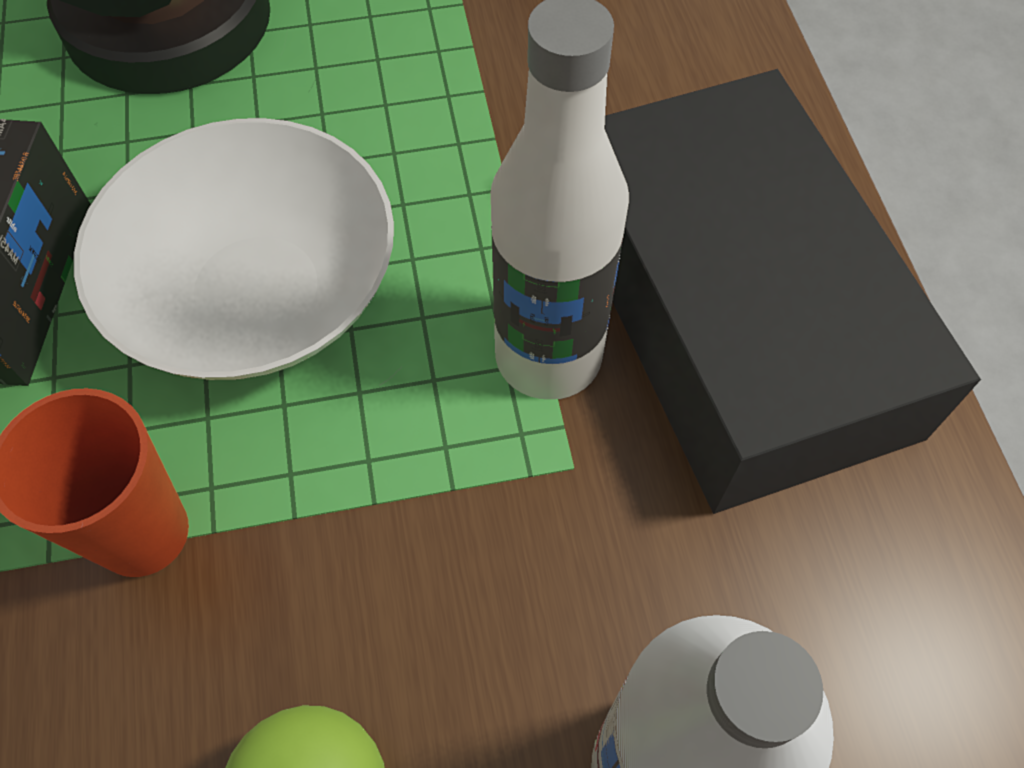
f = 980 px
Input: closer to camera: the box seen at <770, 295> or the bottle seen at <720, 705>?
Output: the bottle
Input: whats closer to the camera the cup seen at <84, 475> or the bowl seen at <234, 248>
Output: the cup
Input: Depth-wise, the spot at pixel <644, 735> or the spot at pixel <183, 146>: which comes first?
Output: the spot at pixel <644, 735>
